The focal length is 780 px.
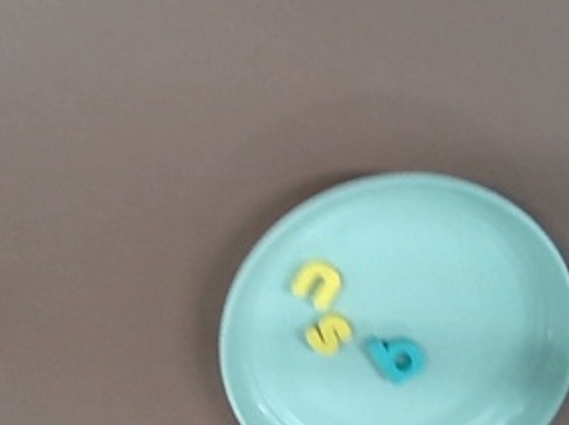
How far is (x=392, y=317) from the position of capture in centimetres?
44.5

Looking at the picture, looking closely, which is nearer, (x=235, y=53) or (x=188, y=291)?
(x=235, y=53)

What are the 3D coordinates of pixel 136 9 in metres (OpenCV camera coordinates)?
(-0.076, -0.104, 0.410)

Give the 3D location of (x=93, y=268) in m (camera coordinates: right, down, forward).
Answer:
(-0.109, 0.033, 0.442)

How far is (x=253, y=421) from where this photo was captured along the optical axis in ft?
1.46

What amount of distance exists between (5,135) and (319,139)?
0.559 feet

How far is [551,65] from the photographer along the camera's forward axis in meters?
0.42

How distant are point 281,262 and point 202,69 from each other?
0.11 meters

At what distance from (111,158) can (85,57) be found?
5.4 cm

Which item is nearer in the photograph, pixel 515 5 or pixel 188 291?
pixel 515 5

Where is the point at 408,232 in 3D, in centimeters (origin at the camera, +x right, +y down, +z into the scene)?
(6.7, 1.2, 43.3)

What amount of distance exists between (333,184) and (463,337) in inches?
4.59

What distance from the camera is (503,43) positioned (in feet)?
1.38

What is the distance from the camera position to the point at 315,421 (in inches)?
18.06

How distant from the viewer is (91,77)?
1.369ft

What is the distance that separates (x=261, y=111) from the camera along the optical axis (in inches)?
16.67

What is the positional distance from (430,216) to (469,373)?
0.328 ft

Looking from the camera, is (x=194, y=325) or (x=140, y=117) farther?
(x=194, y=325)

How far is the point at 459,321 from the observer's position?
44.7 cm

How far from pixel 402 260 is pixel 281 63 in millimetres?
125

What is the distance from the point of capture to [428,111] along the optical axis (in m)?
0.43
